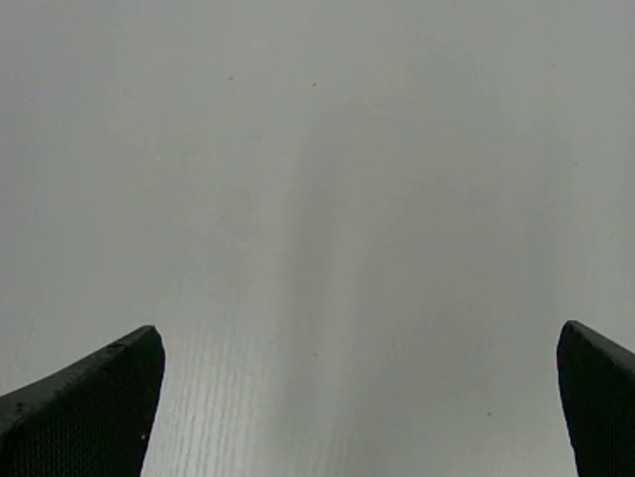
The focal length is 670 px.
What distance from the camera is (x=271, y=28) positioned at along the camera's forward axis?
439 millimetres

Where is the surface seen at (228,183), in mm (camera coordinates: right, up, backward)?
(-54, 34, -415)

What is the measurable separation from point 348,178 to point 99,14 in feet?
0.626

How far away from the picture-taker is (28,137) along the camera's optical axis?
419 mm

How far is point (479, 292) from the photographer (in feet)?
1.330

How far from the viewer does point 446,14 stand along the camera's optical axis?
445mm

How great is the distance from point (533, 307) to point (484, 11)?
0.202 m

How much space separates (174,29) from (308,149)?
0.383 ft

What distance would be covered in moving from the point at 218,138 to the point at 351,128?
83 millimetres

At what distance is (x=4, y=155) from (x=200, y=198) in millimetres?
120

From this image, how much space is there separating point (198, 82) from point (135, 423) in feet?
1.073

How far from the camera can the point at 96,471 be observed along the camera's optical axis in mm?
115

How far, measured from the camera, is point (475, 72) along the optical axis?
1.433 feet

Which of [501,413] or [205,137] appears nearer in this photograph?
[501,413]

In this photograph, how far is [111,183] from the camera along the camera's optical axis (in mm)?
414

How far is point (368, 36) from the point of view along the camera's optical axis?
440 millimetres

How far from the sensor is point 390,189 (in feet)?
1.370

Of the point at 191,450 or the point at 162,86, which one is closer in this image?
the point at 191,450

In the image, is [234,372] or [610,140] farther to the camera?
[610,140]

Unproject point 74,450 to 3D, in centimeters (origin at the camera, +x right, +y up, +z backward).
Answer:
(-3.8, -3.4, -10.7)

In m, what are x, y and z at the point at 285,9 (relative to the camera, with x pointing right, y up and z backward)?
(-0.021, 0.150, -0.442)
